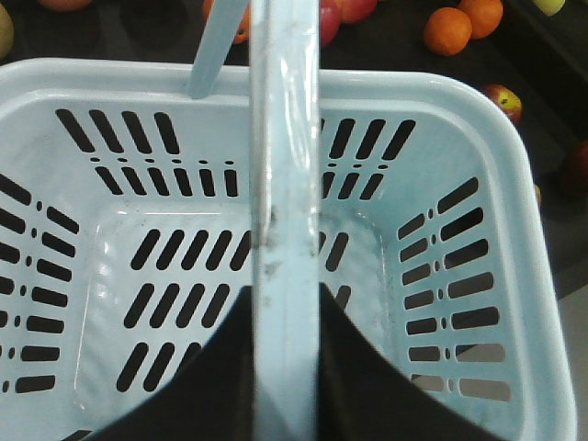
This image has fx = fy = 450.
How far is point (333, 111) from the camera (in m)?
0.234
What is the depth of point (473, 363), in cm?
22.8
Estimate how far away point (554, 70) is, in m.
0.723
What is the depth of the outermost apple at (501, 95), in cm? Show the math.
Physical span ≈ 5.8 cm
Edges: (489, 83), (520, 115)
Apparent span = √((520 − 489)² + (115 − 83)²) = 45 px
Depth = focal length × physical span ÷ apparent span = 450 × 5.8 ÷ 45 = 58.0 cm
